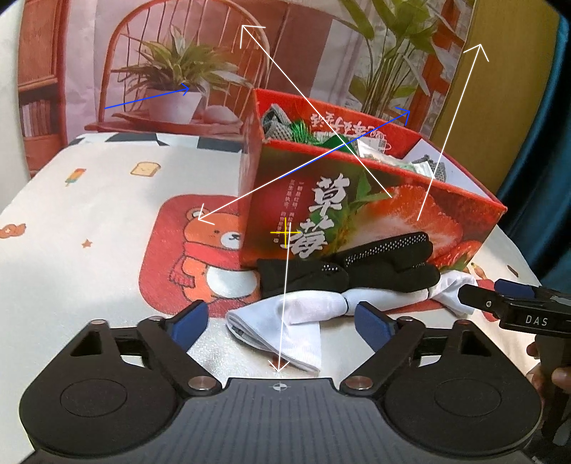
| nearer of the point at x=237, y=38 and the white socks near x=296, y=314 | white socks near x=296, y=314 |
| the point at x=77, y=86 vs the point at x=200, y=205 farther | point at x=77, y=86 |
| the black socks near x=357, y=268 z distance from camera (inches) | 9.4 |
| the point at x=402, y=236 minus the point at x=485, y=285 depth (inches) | -3.3 |
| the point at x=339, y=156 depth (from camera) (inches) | 7.4 |
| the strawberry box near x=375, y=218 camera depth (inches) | 9.0 |
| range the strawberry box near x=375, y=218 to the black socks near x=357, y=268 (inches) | 1.9 |
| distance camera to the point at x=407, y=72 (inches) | 21.6 |
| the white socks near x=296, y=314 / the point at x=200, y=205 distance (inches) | 7.6 |
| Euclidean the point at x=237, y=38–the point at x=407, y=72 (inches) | 17.4 |
